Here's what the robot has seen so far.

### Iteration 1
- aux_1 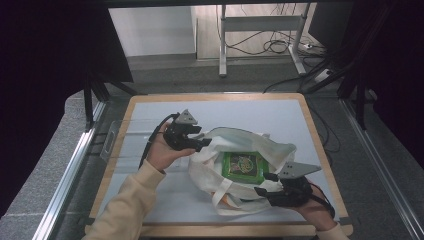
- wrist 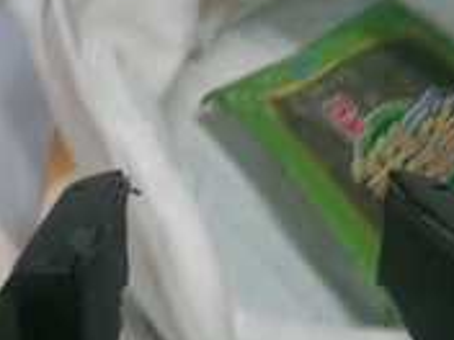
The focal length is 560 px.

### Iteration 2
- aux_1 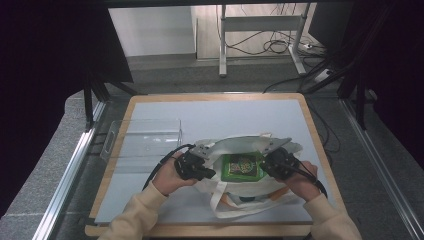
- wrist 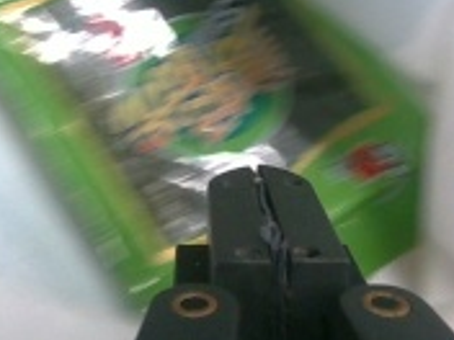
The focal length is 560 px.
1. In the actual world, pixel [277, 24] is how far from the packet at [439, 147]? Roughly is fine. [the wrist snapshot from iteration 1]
11cm
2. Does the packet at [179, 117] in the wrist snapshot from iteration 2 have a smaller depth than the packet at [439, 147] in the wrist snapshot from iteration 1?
yes
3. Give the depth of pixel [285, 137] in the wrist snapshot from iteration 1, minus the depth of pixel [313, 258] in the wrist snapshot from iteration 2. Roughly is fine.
14cm
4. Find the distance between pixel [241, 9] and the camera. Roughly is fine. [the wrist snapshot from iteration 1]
27cm
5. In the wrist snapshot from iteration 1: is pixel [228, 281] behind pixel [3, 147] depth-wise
no
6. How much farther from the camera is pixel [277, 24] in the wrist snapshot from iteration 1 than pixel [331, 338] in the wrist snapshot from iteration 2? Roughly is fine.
21cm
